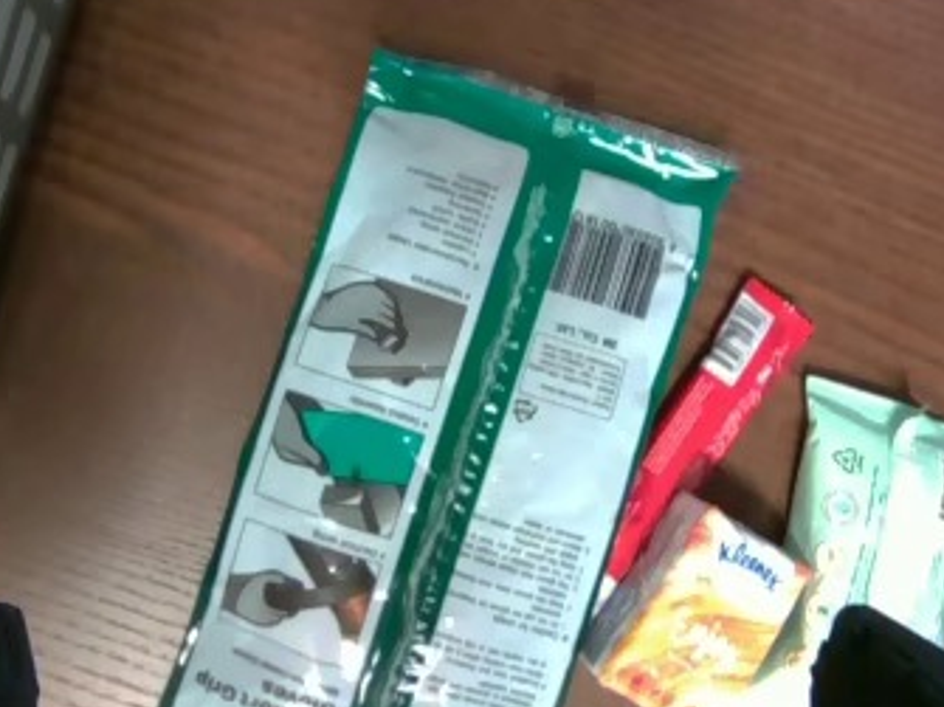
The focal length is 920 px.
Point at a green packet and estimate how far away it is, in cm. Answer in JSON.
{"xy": [362, 705], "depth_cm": 31.9}
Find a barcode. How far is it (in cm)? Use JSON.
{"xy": [612, 260], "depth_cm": 32.8}
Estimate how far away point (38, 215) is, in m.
0.330
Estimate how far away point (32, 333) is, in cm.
32.9
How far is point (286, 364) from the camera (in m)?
0.322
